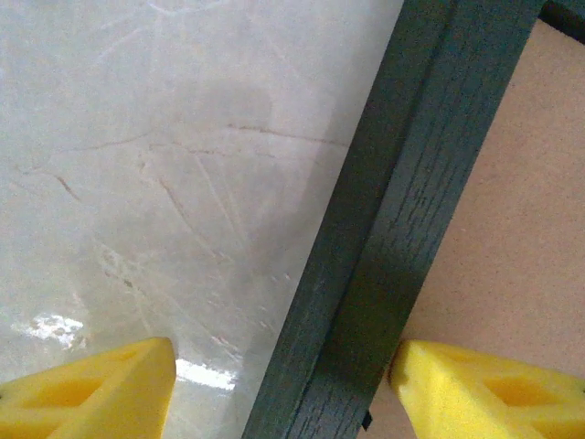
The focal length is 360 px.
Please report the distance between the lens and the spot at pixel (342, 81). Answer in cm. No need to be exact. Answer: 9 cm
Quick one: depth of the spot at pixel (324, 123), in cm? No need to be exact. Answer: 9 cm
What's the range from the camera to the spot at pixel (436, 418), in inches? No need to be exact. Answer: 3 in
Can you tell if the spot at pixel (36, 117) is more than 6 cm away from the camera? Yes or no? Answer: Yes
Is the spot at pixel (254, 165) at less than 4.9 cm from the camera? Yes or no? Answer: No
